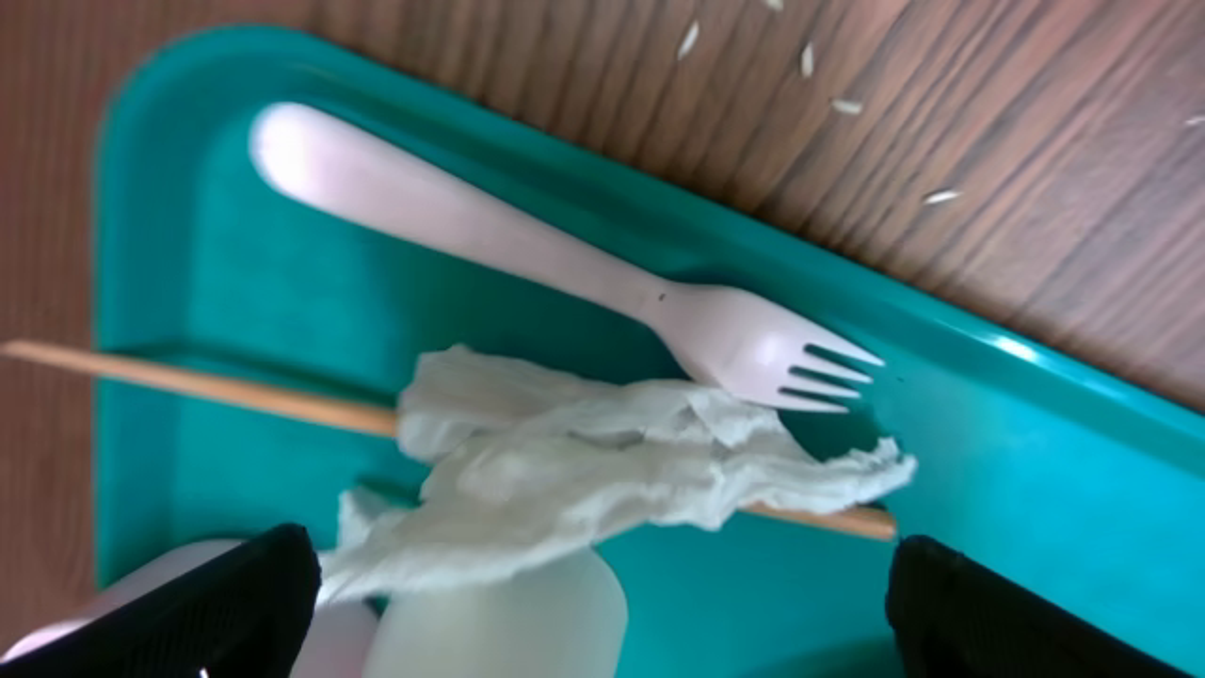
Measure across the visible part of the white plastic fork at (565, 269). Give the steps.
Real size ≈ 15.8 cm
Edge pixels: (250, 136), (857, 393)
Size in the image = √((857 - 250)² + (393 - 136)²) = 659 px
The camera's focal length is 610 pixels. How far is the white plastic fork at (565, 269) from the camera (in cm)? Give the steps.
Depth = focal length × real size / size in the image = 610 × 15.8 / 659 = 14.6 cm
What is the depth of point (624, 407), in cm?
14.4
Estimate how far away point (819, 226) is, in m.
0.143
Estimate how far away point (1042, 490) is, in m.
0.164
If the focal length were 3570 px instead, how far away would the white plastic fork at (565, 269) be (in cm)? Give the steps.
Depth = focal length × real size / size in the image = 3570 × 15.8 / 659 = 85.6 cm
